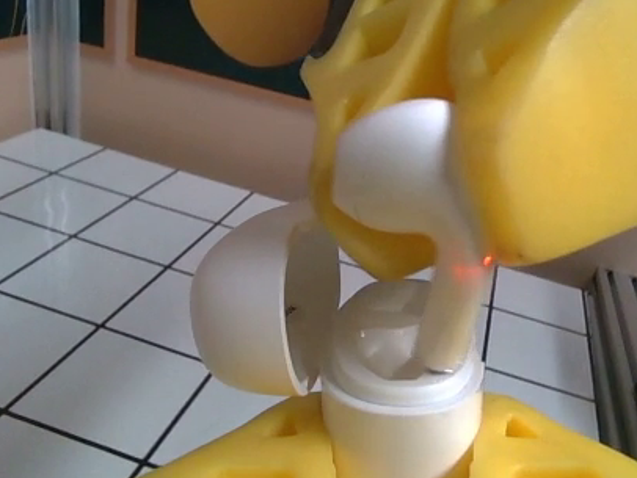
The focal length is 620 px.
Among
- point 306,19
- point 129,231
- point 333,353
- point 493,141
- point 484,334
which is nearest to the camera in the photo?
point 493,141

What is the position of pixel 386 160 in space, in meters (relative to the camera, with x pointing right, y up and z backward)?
(0.007, 0.008, -0.061)

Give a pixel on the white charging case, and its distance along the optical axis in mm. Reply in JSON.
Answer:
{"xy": [386, 434], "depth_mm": 72}

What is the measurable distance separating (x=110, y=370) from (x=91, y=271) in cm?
12.9

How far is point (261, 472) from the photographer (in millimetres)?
71

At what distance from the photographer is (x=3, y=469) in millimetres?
388

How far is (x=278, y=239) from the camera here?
0.078m

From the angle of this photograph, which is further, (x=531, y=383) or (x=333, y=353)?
(x=531, y=383)

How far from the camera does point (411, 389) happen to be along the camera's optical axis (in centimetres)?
7.1

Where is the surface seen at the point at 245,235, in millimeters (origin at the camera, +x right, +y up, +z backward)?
(-9, 0, -79)

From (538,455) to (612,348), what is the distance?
0.574m

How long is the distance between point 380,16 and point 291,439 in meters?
0.058

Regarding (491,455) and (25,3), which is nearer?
(491,455)

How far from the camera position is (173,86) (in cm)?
80.1

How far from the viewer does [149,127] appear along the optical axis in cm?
83.5

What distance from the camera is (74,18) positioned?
0.795 metres

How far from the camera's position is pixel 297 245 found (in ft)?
0.299

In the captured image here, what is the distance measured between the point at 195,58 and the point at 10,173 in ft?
0.811
